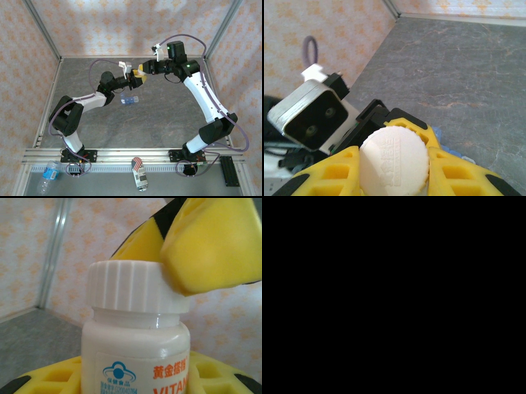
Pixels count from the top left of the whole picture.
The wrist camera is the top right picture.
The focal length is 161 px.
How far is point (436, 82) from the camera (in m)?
0.496
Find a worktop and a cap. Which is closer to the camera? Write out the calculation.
Worktop: pixel (460, 69), depth ≈ 46.8 cm
Cap: pixel (394, 161), depth ≈ 8.0 cm
Comparison: 8.0 < 46.8
Closer: cap
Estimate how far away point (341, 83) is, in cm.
13.7
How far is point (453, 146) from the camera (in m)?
0.393
